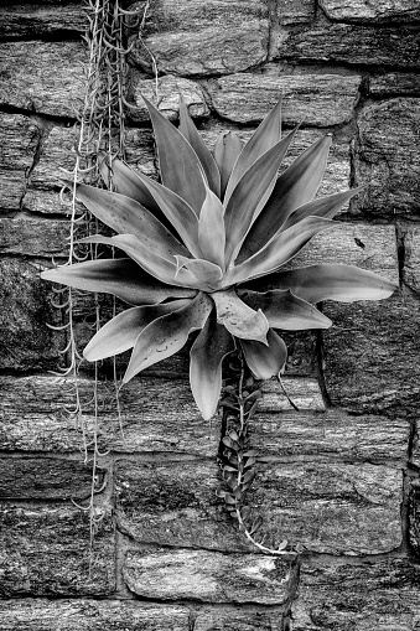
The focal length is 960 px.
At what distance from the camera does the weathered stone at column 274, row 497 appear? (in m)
2.04
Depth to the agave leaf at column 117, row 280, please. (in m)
1.92
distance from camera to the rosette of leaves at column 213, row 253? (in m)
1.89
